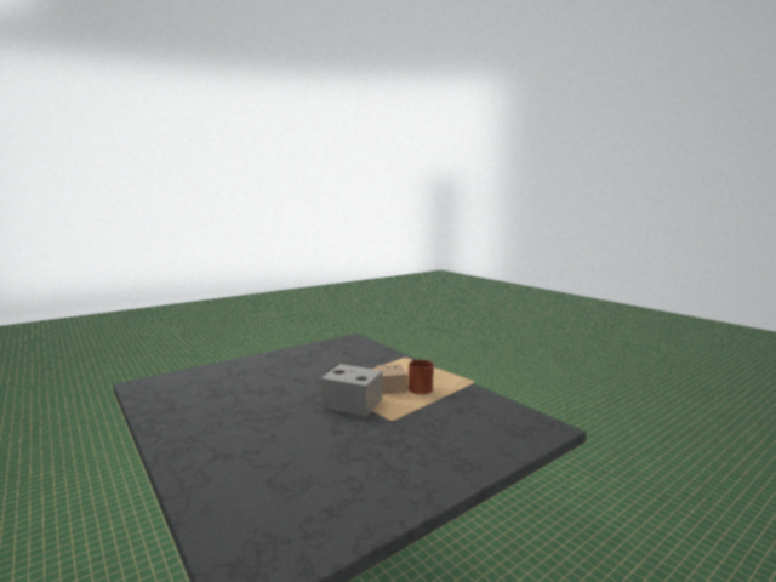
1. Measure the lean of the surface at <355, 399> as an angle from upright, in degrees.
0°
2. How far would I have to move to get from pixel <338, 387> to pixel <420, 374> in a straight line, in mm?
227 mm
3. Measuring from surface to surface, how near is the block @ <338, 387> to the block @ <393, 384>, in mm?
27 mm
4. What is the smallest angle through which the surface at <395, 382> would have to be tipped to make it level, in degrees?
90°
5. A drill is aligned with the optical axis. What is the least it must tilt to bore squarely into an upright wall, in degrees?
12°
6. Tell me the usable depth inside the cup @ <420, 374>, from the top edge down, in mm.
72 mm
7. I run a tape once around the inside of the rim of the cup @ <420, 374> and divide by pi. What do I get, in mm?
66 mm
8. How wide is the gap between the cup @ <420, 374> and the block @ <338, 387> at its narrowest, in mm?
88 mm
